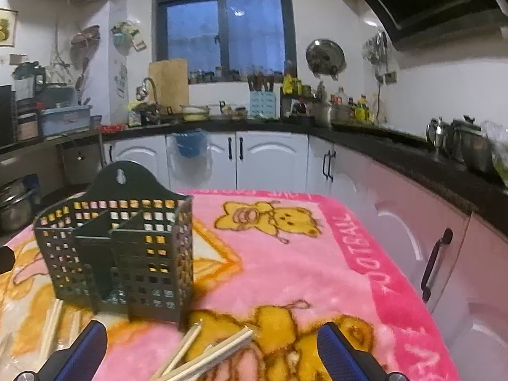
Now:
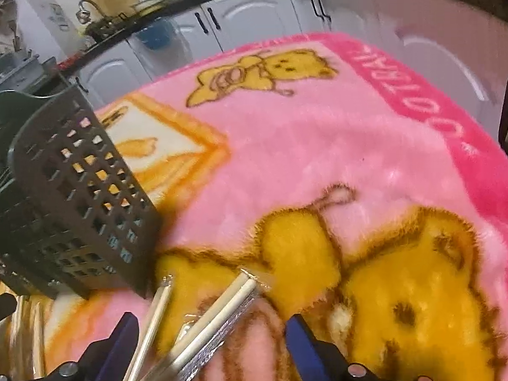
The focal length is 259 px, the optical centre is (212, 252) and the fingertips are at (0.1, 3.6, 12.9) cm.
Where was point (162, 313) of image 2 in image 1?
[193, 339]
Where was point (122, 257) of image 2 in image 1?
[180, 302]
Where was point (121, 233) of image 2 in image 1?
[183, 288]
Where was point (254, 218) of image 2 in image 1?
[253, 305]
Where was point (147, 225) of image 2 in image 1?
[189, 292]
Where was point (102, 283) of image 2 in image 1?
[148, 313]
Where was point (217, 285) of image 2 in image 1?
[228, 332]
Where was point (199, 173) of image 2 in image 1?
[221, 274]
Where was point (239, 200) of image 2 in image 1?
[246, 295]
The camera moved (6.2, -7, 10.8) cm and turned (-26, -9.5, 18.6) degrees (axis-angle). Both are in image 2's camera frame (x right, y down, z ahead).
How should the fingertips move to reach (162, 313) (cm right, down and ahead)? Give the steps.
In image 1: (193, 339)
Lens distortion: small
Corrected for the turn = (193, 339) rotated by (26, 9.5, -18.6) degrees = (245, 215)
Parallax in y = 215 - 313 = -98 px
Pixels from centre = 215 - 252 = -37 px
Depth = (focal length · move down - pixels from centre · move ahead) / parallax = (259 · (-7) - (-37) · 10.8) / (-98) = (-1813 - (-399.6)) / (-98) = -1413.4 / (-98) = 14.4 cm
Right of the camera ≈ -2.9 cm
Down from the camera ≈ 3.5 cm
Offset = (right, down, depth) - fingertips = (-2.9, 3.5, 14.4) - (0.1, 3.6, 12.9) = (-3.0, -0.1, 1.5) cm
If I closed now, would that point be between the fingertips? maybe
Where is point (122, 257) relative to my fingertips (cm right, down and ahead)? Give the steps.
In image 1: (180, 302)
Lens distortion: small
Corrected for the turn = (180, 302) rotated by (26, 9.5, -18.6) degrees = (221, 185)
Parallax in x = 221 - 122 = 99 px
Pixels from centre = 221 - 212 = 9 px
Depth = (focal length · move right - pixels from centre · move ahead) / parallax = (259 · 6.2 - 9 · 10.8) / 99 = (1605.8 - 97.2) / 99 = 1508.6 / 99 = 15.2 cm
Right of the camera ≈ -5.5 cm
Down from the camera ≈ 0.3 cm
Offset = (right, down, depth) - fingertips = (-5.5, 0.3, 15.2) - (0.1, 3.6, 12.9) = (-5.6, -3.3, 2.3) cm
If I closed now, would that point be between the fingertips? no
